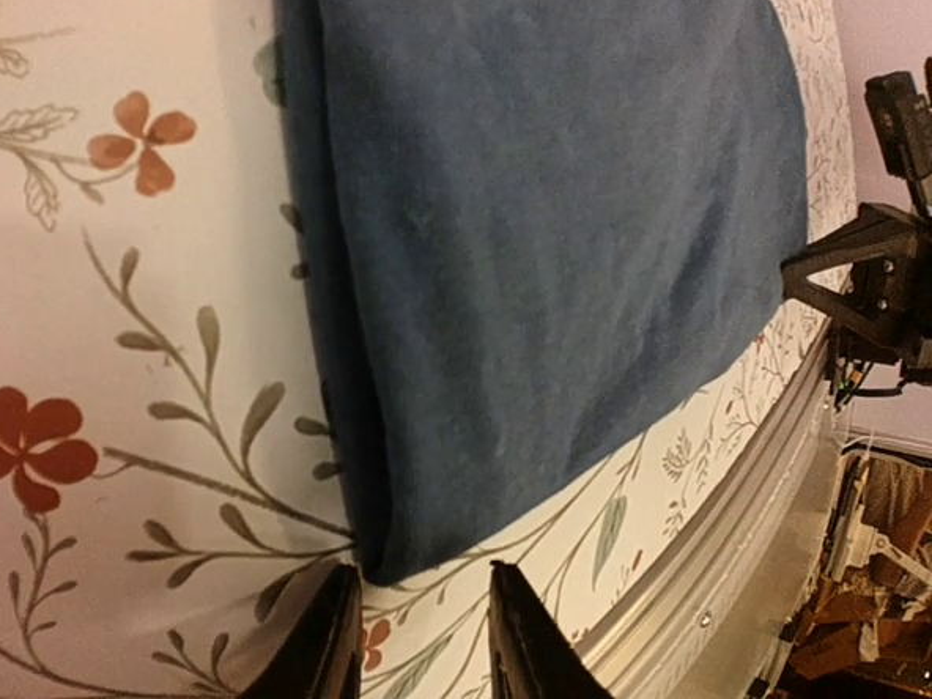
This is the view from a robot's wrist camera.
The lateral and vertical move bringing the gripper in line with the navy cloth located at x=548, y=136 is 3 centimetres to the right and 7 centimetres up.
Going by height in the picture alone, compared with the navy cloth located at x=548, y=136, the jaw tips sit lower.
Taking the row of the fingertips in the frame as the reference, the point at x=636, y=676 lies below it.
